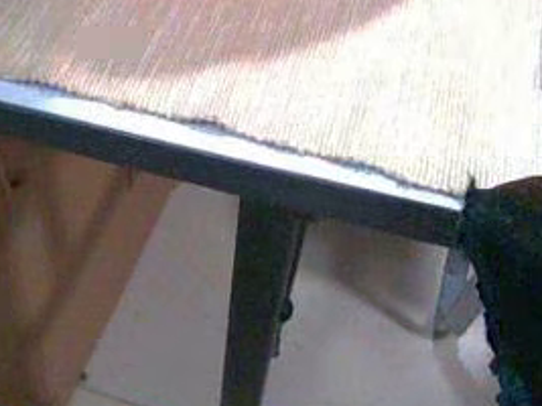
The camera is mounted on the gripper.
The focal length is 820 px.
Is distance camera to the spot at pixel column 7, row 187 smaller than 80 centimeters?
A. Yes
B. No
A. Yes
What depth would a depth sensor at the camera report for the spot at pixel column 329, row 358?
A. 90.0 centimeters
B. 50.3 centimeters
A. 90.0 centimeters
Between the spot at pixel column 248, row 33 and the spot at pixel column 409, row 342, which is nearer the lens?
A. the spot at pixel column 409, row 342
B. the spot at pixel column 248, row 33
B. the spot at pixel column 248, row 33
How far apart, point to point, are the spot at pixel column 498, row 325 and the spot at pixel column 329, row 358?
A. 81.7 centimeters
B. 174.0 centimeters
A. 81.7 centimeters
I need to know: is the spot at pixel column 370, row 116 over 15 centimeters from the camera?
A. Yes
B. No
A. Yes
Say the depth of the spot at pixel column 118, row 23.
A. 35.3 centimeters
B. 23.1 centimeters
B. 23.1 centimeters
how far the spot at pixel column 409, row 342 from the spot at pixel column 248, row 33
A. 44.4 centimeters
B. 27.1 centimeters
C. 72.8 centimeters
C. 72.8 centimeters
